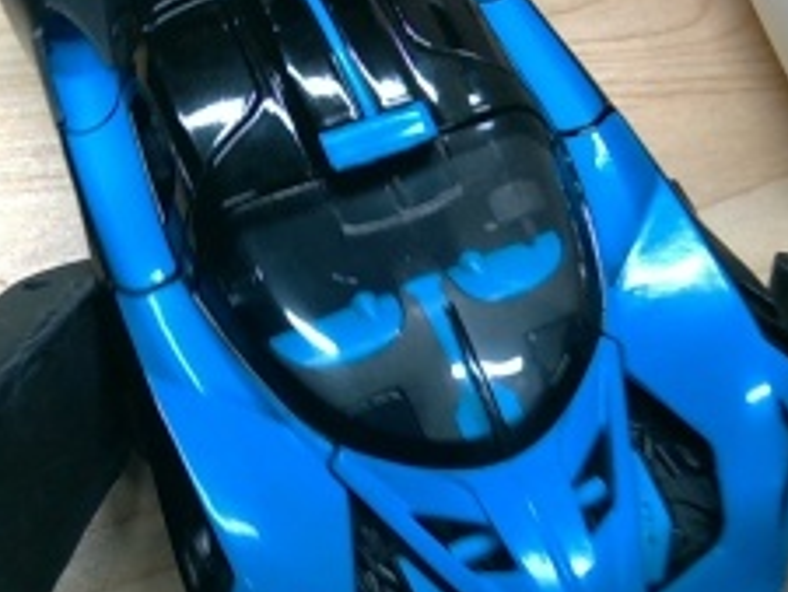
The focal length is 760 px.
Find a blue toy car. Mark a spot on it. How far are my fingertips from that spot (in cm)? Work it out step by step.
Where the fingertips would meet: at (429, 292), depth: about 10.8 cm
Blue toy car: at (485, 397), depth: about 7.0 cm
Ahead = object depth - fingertip depth = 7.0 - 10.8 = -3.8 cm
Right of the fingertips: about 0.3 cm
Down from the fingertips: about 1.1 cm
Straight-line distance = sqrt(ahead^2 + right^2 + down^2) = sqrt((-3.8)^2 + 0.3^2 + 1.1^2) = 4.0 cm
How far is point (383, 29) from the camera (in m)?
0.08
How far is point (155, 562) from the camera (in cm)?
9.4
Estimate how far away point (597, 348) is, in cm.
7.2
